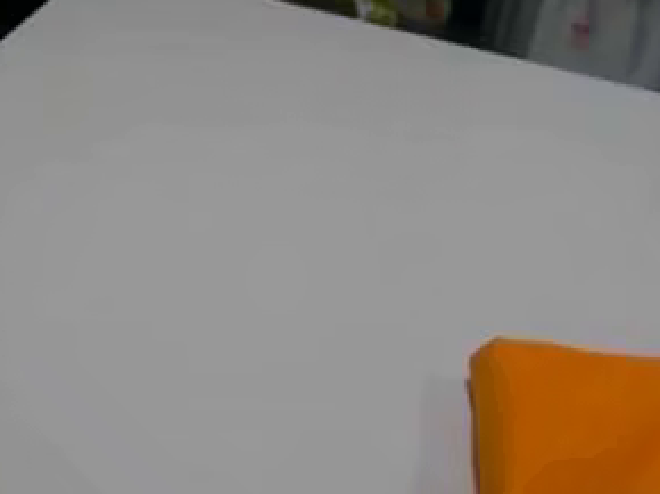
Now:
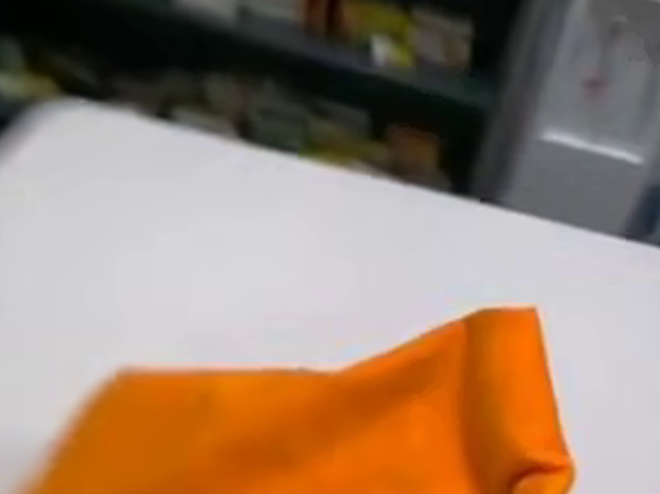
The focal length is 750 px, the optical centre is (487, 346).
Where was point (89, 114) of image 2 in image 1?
out of view
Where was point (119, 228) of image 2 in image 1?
[206, 64]
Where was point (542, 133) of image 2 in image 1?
hidden
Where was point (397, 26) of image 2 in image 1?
out of view
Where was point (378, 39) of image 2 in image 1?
out of view
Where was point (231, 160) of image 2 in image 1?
[298, 19]
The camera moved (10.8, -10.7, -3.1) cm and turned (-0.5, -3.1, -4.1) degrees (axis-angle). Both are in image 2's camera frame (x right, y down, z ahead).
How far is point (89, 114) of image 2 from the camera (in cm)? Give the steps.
Match in image 1: out of view, so can't triangulate
Depth by eye ≈ 56.6 cm
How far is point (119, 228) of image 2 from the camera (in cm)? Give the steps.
Match in image 1: (206, 64)
Lens distortion: small
Corrected for the turn = (206, 64) rotated by (0.5, 3.1, 4.1) degrees = (271, 44)
Disparity in y = 44 - 228 = -184 px
Pixels from centre = 44 - 346 = -302 px
Depth = (focal length × move down - pixels from centre × move ahead) / disparity = (750 × (-10.7) - (-302) × (-3.1)) / (-184) = (-8025 - 936.2) / (-184) = -8961.2 / (-184) = 48.7 cm
